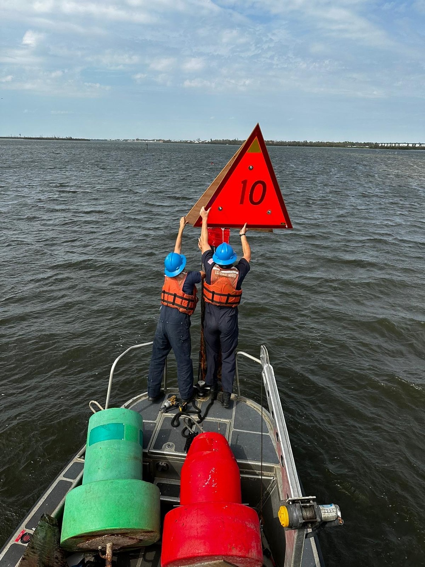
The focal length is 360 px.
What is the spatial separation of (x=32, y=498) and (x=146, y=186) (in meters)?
36.3

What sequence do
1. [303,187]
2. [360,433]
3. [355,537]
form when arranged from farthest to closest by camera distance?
[303,187] > [360,433] > [355,537]

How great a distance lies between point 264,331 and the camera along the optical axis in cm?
1074

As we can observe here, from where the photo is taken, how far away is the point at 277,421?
2.96m

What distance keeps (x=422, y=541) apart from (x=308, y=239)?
1568 centimetres

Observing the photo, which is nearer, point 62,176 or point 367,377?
point 367,377

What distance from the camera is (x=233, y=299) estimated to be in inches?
189

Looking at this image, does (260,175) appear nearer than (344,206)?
Yes

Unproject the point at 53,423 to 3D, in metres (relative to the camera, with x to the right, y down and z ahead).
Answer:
(-3.33, 2.94, 7.53)

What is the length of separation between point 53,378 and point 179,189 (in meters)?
30.9

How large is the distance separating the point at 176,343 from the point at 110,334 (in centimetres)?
612

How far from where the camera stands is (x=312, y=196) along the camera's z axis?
110 ft

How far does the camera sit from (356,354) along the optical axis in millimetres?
9688

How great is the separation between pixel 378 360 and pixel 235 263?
653 centimetres

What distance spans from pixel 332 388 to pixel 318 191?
1264 inches

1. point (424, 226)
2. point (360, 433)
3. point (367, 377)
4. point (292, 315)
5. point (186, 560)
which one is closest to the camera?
point (186, 560)

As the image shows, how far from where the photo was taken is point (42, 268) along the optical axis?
14734mm

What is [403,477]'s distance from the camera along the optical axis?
6.37m

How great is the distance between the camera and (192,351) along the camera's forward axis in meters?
9.99

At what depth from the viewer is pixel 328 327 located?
10898mm

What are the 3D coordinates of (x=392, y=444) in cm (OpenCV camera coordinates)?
(350, 314, 700)

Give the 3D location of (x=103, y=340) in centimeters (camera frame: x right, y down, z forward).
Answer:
(-309, 161, 1016)

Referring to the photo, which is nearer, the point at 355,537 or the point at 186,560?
the point at 186,560
